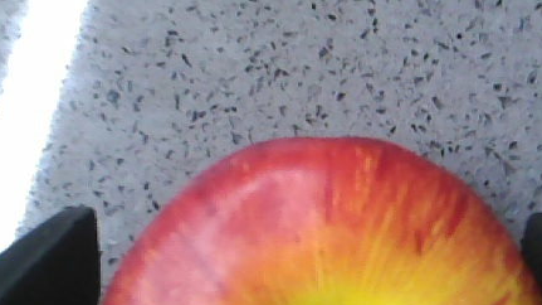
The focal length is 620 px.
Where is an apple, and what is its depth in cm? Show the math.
Location: (325, 280)
Edge pixels: (113, 279), (532, 279)
Size in pixels = 532 − 113 = 419 px
Actual size ≈ 6.4 cm
Depth = focal length × actual size / size in pixels = 620 × 6.4 / 419 = 9.5 cm
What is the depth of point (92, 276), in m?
0.11
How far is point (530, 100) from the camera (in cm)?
15.4
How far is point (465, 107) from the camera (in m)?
0.15
